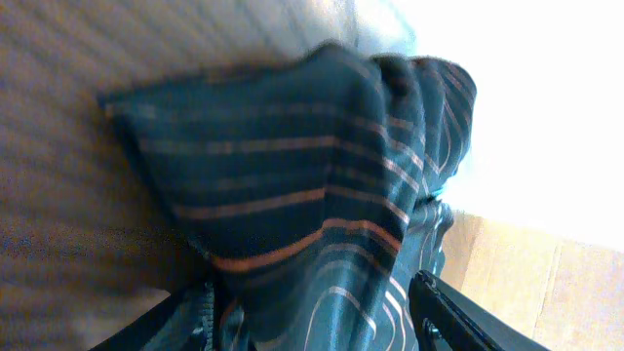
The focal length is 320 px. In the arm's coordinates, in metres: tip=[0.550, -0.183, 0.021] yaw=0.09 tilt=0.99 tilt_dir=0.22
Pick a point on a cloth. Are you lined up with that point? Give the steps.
Cloth: pixel (295, 157)
Going straight down, the gripper lands at: (311, 287)
Error right in the picture ≈ -0.002 m
Error up in the picture ≈ 0.041 m
Picture right, in the arm's axes = (cos(yaw), sin(yaw)) = (cos(0.09), sin(0.09)) = (0.996, 0.090)
Picture up, in the arm's axes = (-sin(yaw), cos(yaw)) = (-0.090, 0.996)
Move = error right × picture right + error up × picture up = -0.002 × (0.996, 0.090) + 0.041 × (-0.090, 0.996) = (-0.006, 0.041) m
Target = tip + move = (0.550, -0.183) + (-0.006, 0.041) = (0.544, -0.142) m
Distance to move = √((-0.006)² + 0.041²) = 0.041 m
Lined up (within 0.02 m)? 0.041 ≥ 0.02, so no
